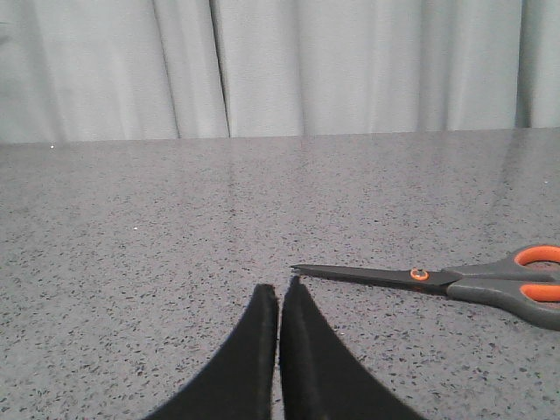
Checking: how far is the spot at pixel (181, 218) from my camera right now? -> Approx. 37.7cm.
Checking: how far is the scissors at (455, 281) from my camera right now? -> Approx. 26.7cm.
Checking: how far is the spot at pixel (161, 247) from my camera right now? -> Approx. 33.2cm.
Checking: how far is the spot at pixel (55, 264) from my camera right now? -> Approx. 31.3cm.
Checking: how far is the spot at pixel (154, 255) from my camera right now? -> Approx. 32.0cm.
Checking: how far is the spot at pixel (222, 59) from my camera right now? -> Approx. 57.3cm.
